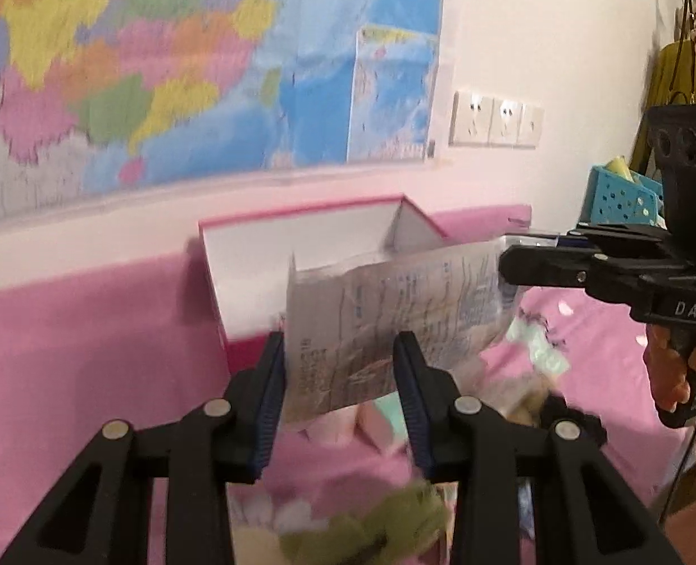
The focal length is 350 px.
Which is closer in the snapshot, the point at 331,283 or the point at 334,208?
the point at 331,283

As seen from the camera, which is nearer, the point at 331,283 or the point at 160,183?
the point at 331,283

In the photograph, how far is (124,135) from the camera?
0.956 feet

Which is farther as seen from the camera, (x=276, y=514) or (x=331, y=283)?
(x=276, y=514)

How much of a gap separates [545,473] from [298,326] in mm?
84

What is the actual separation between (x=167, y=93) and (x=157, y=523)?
0.406 m

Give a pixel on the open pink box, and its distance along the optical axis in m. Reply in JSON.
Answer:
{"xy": [298, 246], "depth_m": 0.444}

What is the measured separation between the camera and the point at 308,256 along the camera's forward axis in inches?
18.22

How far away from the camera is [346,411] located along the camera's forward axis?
0.826 ft

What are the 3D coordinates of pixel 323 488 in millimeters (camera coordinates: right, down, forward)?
(-19, 172, 250)

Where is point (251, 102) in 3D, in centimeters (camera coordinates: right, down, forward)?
(-10.7, -19.9, 33.8)

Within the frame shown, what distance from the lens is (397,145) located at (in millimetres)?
455

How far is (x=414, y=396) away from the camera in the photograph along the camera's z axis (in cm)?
9.2

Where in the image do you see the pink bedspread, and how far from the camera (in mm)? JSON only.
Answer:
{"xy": [73, 341], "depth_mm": 324}

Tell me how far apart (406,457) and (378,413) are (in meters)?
0.061

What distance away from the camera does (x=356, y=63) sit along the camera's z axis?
35.9 centimetres

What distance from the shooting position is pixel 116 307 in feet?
1.182

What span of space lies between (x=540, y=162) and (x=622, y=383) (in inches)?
18.77

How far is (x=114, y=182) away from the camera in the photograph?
1.033 feet
